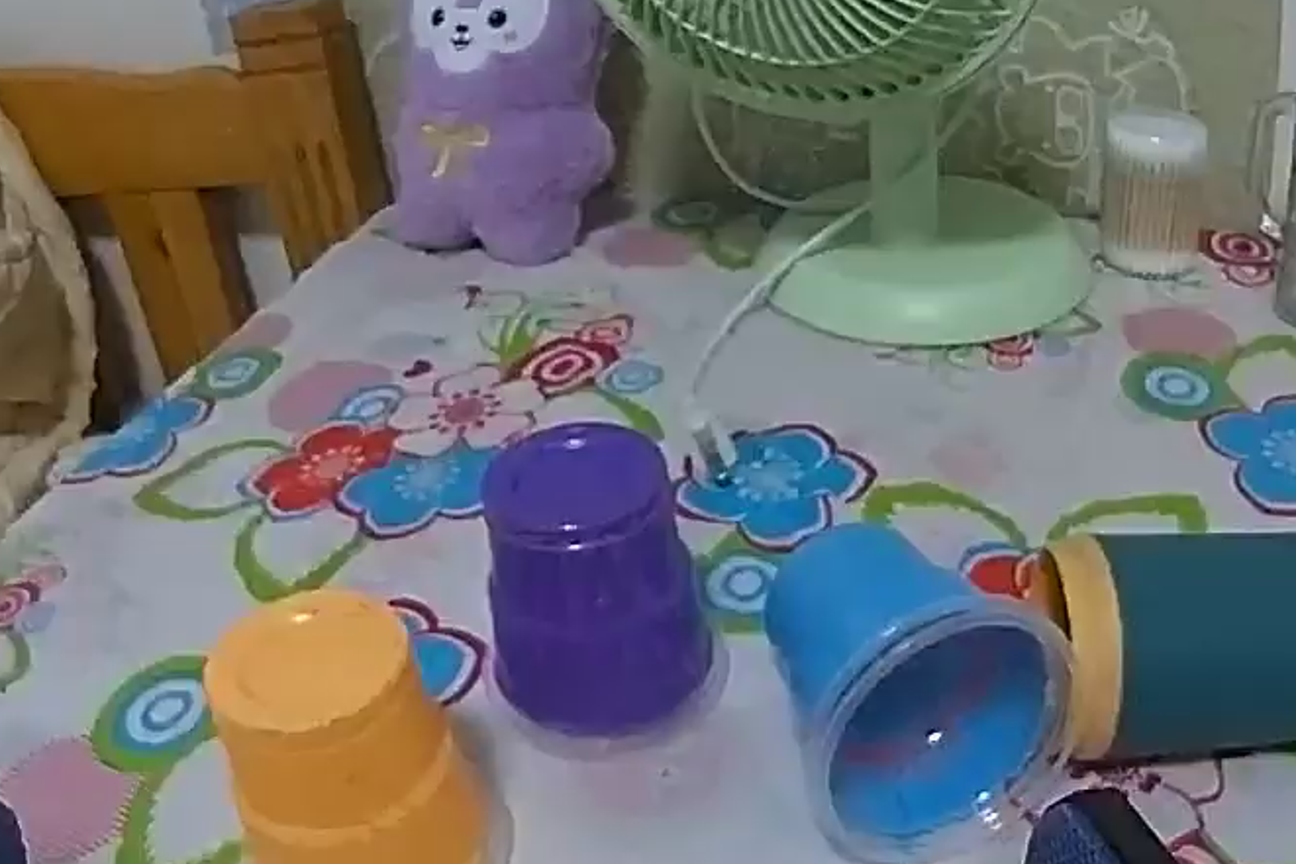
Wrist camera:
Suppose the picture is mirrored left-to-right. Is the blue cup at column 928, row 690 then to the right or left of the orange cup at column 361, row 806? Answer in JSON.

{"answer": "left"}

Which side of the purple cup at column 602, row 647 needs a block so the orange cup at column 361, row 806 can't slide sideways into it, left or right, from the camera's view? Answer in JSON.

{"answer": "left"}

To tow the blue cup at column 928, row 690 toward the nearer side edge of the picture, do you pull it right? Answer in JSON.

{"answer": "yes"}

